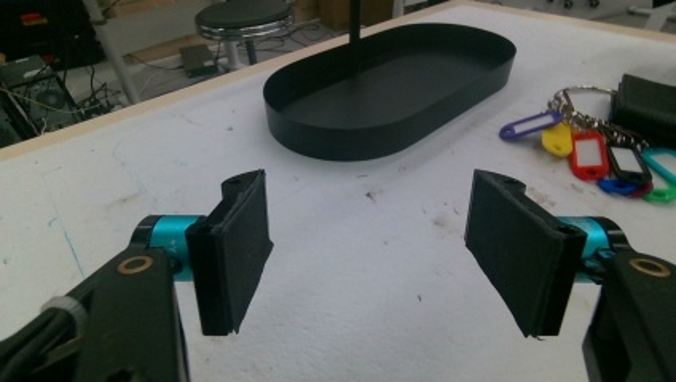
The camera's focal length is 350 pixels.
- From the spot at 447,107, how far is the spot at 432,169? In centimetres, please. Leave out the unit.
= 7.0
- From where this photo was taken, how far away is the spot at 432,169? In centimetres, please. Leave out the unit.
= 26.0
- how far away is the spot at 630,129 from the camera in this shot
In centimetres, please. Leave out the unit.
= 26.3
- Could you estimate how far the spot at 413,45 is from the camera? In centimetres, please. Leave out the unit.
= 44.7
